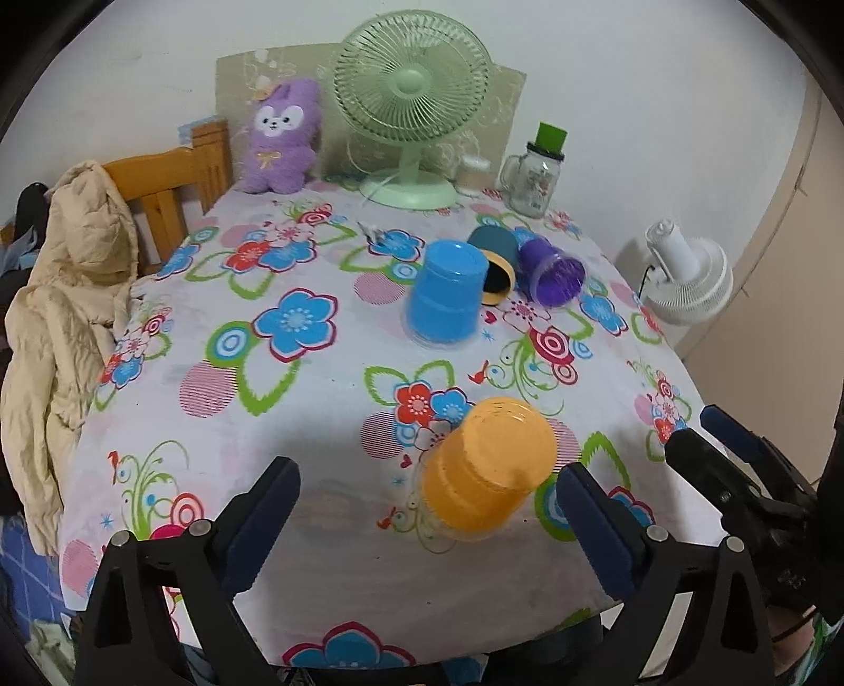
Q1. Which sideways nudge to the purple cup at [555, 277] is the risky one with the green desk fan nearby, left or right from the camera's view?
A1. Left.

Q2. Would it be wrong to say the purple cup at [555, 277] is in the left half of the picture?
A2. Yes.

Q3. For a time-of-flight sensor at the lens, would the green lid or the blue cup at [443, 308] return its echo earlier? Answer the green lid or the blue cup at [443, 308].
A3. The blue cup.

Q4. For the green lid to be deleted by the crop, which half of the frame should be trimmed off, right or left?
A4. Right.

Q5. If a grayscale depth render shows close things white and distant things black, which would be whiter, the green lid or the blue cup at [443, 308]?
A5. The blue cup.

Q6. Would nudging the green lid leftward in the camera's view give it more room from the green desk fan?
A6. No.

